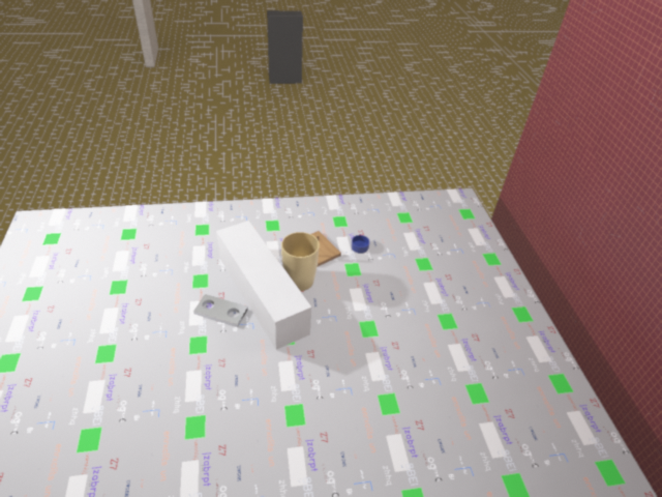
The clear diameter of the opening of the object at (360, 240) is 37 mm.
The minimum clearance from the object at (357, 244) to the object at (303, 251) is 111 mm.
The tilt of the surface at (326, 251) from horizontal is 0 degrees.
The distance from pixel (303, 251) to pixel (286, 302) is 161 mm.
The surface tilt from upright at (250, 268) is 90 degrees.
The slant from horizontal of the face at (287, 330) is 90 degrees.
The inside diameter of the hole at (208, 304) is 22 mm.
